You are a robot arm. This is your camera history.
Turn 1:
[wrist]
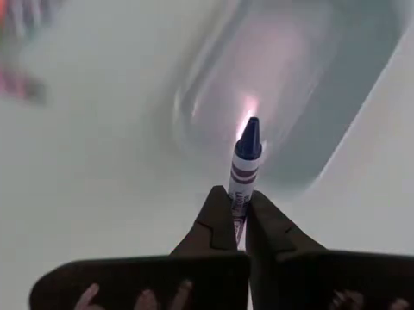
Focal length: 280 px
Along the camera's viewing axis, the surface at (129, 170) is 22 cm out.
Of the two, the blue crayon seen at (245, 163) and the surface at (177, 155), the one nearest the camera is the blue crayon seen at (245, 163).
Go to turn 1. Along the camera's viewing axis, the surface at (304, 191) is 24 cm out.
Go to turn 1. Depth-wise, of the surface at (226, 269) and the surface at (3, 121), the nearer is the surface at (226, 269).
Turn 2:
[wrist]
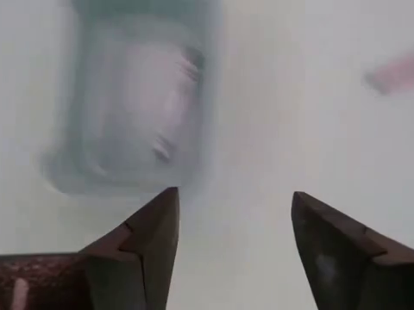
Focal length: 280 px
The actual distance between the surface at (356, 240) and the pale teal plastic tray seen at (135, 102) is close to 20 cm.
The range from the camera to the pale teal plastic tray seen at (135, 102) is 23 cm.
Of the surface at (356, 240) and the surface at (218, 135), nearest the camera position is the surface at (356, 240).
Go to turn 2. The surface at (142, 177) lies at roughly 22 cm from the camera.
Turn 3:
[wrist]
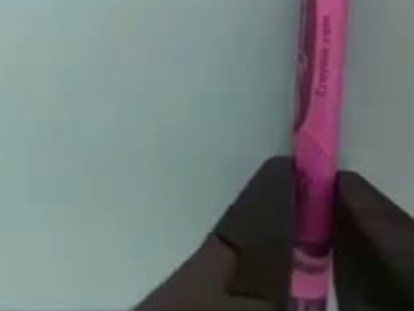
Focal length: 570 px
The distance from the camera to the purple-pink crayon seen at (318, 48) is 10 cm.
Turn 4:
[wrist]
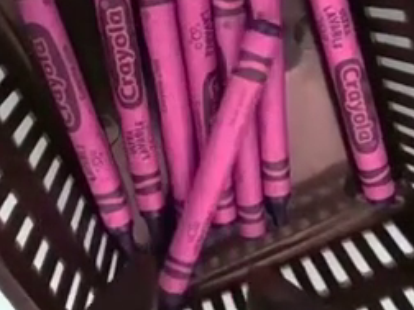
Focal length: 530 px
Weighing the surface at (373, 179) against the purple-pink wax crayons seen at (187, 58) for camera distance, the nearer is the purple-pink wax crayons seen at (187, 58).
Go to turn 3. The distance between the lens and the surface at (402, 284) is 7 cm.
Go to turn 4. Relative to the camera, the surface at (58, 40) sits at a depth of 12 cm.
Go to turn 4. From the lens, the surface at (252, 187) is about 15 cm away.
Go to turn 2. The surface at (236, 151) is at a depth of 24 cm.
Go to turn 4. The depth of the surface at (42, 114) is 13 cm.
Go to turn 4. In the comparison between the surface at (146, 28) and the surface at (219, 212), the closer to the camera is the surface at (146, 28).
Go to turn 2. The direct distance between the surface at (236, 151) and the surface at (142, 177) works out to 8 cm.
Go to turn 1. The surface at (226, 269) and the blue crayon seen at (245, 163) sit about 5 cm from each other.
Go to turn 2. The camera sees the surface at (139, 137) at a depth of 23 cm.
